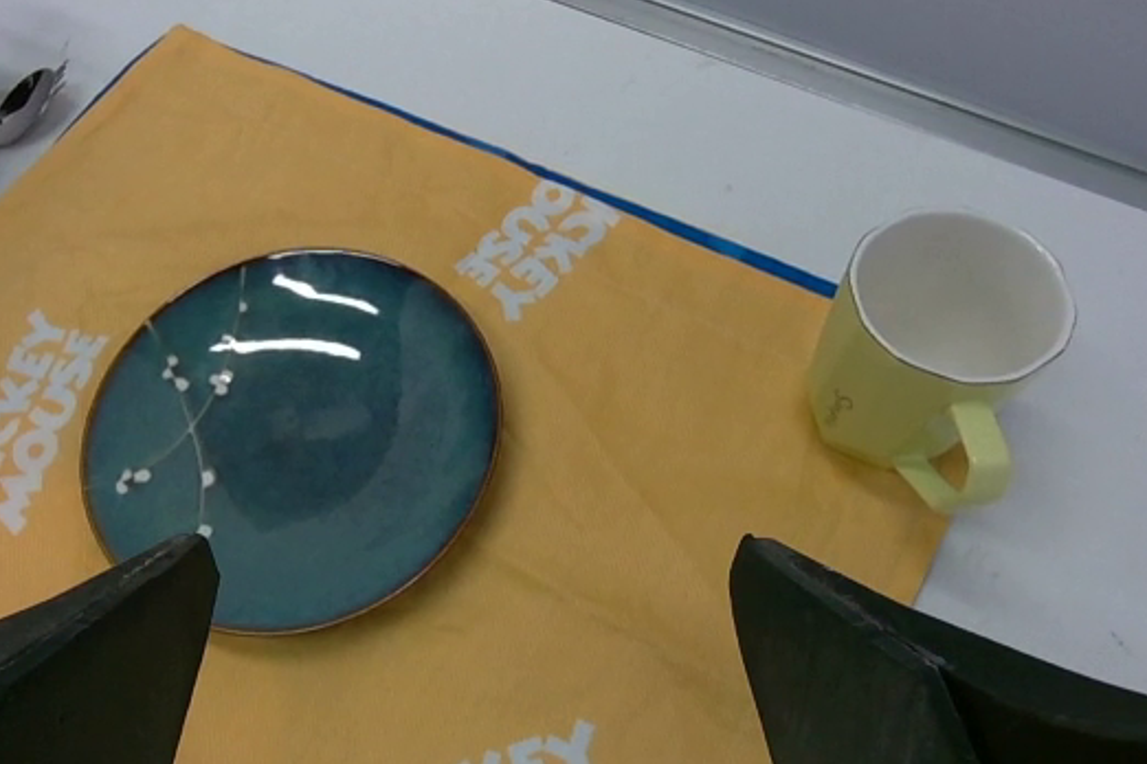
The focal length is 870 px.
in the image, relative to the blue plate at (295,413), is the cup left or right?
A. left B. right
B
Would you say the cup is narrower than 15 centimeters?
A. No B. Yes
B
